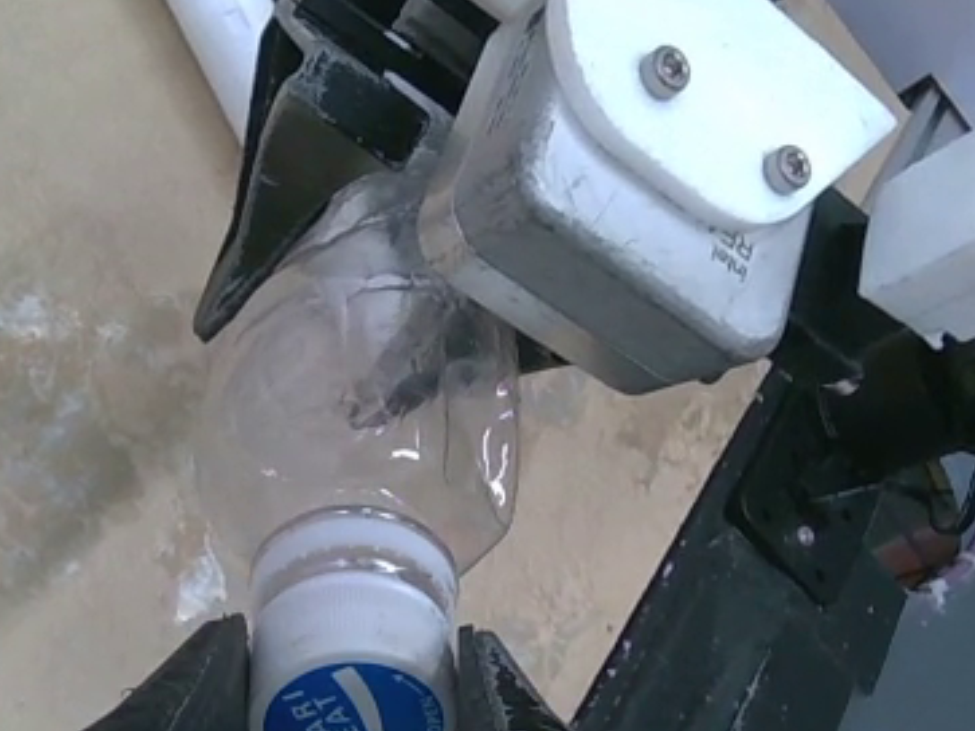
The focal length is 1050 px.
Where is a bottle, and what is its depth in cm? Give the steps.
Position in the image: (355, 444)
Edges: (200, 486), (514, 486)
Size in the image = 514 - 200 = 314 px
Actual size ≈ 5.5 cm
Depth = focal length × actual size / size in the image = 1050 × 5.5 / 314 = 18.4 cm
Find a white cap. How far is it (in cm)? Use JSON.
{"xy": [350, 640], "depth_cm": 14.0}
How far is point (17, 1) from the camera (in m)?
0.356
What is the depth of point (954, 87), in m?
0.671
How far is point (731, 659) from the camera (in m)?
0.443
